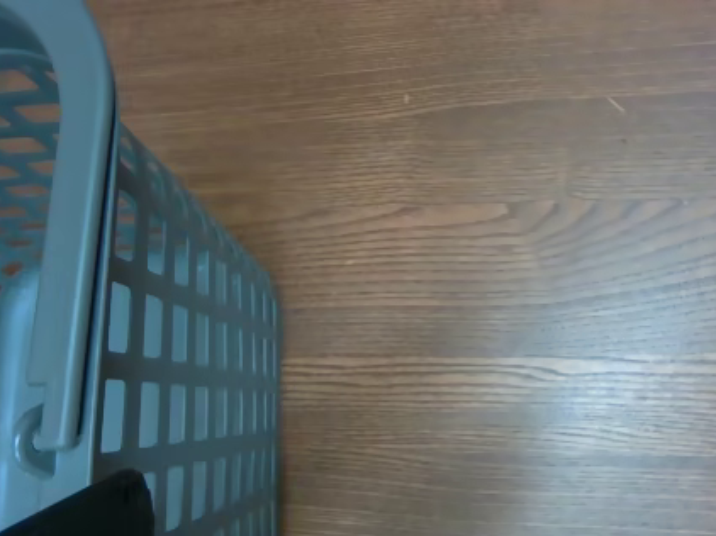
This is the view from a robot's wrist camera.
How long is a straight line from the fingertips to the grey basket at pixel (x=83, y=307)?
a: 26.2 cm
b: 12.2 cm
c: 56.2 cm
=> b: 12.2 cm
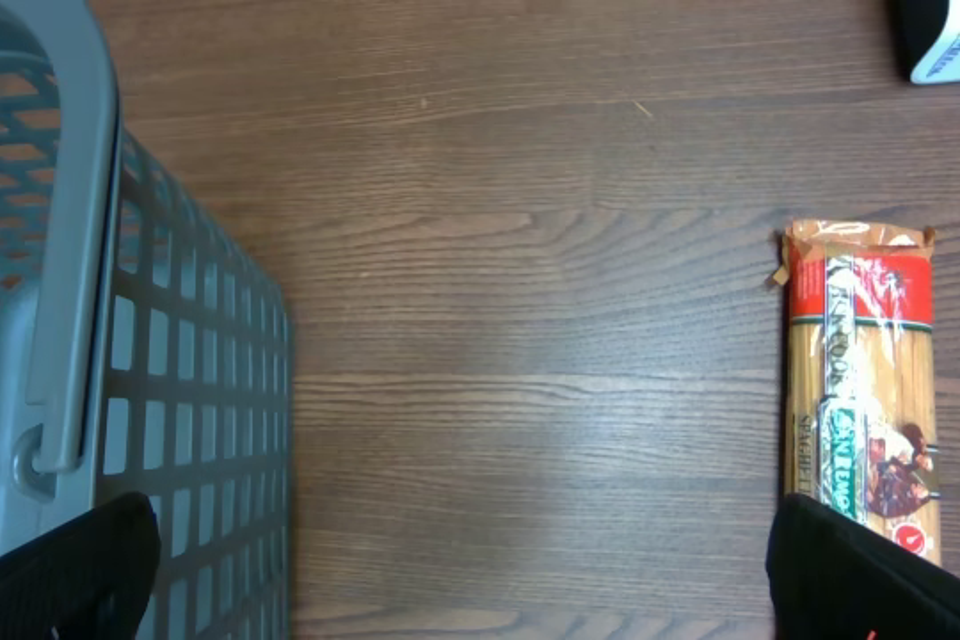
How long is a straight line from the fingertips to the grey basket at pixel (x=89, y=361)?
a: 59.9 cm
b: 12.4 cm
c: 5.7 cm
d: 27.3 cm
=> b: 12.4 cm
